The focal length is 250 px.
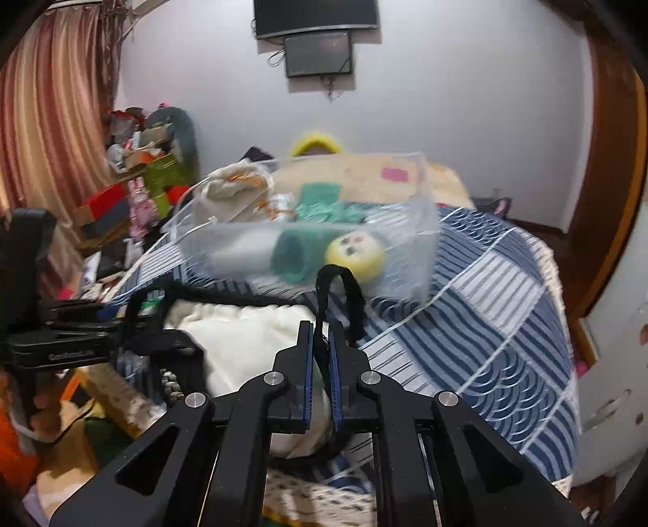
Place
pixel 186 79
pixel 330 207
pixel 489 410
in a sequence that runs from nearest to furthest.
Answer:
1. pixel 489 410
2. pixel 330 207
3. pixel 186 79

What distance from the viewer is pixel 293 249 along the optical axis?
7.57 inches

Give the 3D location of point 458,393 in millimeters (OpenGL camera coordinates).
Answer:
(95, -83, -134)

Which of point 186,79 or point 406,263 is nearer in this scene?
point 406,263

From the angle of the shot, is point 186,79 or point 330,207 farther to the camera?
point 186,79

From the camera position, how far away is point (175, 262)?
0.300 meters

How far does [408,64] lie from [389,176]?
4.619ft

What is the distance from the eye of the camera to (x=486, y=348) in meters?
0.152

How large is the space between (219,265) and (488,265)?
26.8cm

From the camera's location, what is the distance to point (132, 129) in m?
1.305

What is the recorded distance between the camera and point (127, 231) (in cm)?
94.7

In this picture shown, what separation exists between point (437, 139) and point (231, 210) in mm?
1567

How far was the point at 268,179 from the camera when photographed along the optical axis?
246 millimetres

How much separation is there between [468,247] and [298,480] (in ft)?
0.831

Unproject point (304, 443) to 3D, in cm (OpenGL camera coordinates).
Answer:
(-0.6, -8.6, -10.3)

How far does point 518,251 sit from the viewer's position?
208 mm

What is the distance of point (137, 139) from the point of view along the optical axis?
1295mm
